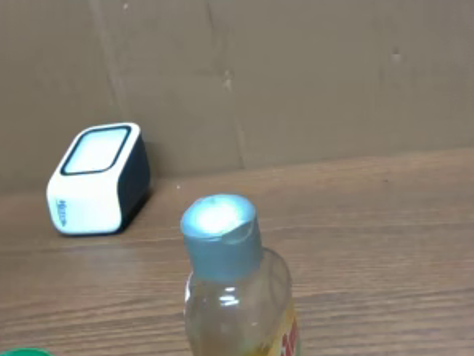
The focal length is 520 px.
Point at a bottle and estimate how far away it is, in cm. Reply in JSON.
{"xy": [240, 308], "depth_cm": 21.0}
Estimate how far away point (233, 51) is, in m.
0.601
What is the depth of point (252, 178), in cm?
63.8
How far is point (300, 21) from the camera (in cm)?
56.9
